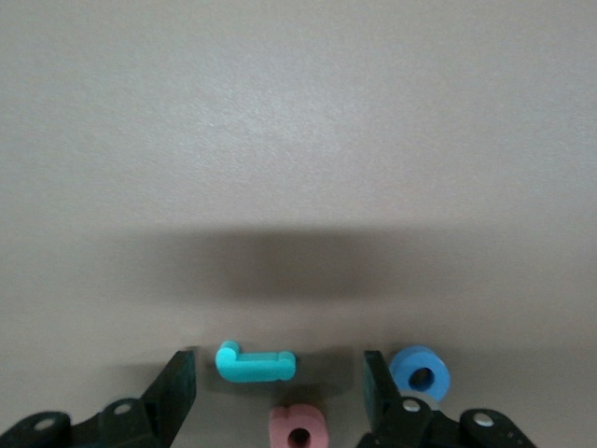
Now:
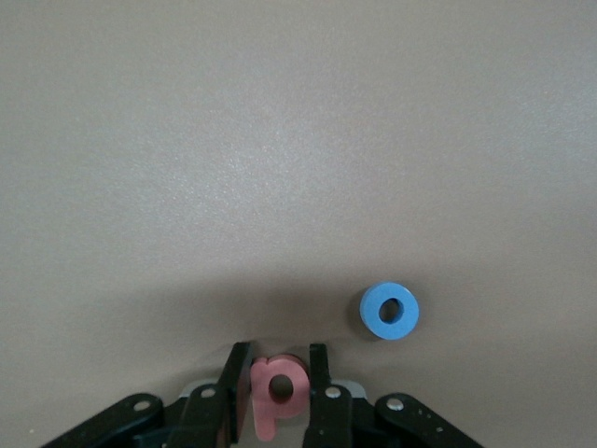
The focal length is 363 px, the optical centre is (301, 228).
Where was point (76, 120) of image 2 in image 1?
[124, 133]
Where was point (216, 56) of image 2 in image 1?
[283, 82]
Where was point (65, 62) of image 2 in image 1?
[118, 66]
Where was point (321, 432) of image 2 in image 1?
on the gripper
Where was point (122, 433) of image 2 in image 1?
on the gripper
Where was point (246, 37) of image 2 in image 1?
[318, 65]
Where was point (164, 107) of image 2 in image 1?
[219, 132]
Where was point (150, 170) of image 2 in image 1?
[196, 198]
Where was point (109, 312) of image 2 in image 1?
[138, 336]
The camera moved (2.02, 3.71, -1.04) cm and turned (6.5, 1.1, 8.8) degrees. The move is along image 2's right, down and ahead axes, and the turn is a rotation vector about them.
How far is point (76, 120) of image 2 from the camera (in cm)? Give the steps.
In image 1: (124, 133)
Lens distortion: small
Without the rotation = (124, 133) rotated by (-6.5, -1.1, -8.8) degrees = (109, 203)
Shift in y = 203 - 120 = 83 px
Pixels from centre = 203 - 228 = -25 px
Depth = (focal length · move down - pixels from centre · move ahead) / shift = (363 · 3.71 - (-25) · (-1.04)) / 83 = (1346.73 - 26) / 83 = 1320.73 / 83 = 15.9 cm
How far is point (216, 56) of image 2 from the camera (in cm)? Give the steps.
In image 1: (283, 82)
Lens distortion: small
Without the rotation = (283, 82) rotated by (-6.5, -1.1, -8.8) degrees = (259, 132)
Shift in y = 132 - 56 = 76 px
Pixels from centre = 132 - 228 = -96 px
Depth = (focal length · move down - pixels from centre · move ahead) / shift = (363 · 3.71 - (-96) · (-1.04)) / 76 = (1346.73 - 99.84) / 76 = 1246.89 / 76 = 16.4 cm
